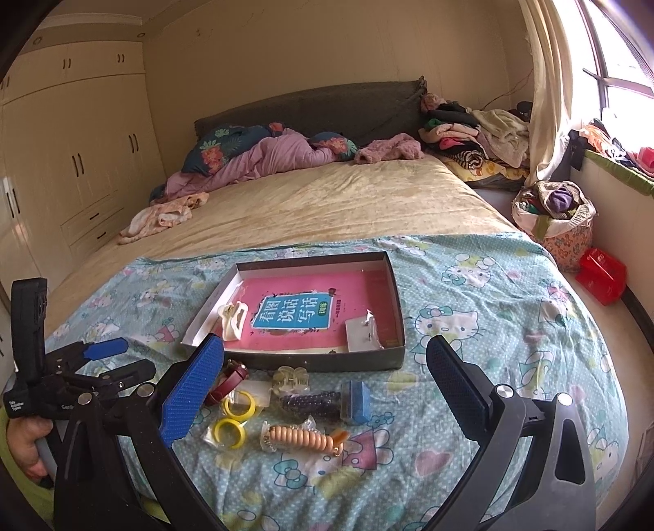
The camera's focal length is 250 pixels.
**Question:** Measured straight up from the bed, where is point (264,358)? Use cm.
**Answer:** 3

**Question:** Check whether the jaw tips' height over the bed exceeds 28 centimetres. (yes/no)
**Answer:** No

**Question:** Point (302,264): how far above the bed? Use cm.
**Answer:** 2

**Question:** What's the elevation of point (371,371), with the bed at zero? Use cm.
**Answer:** 0

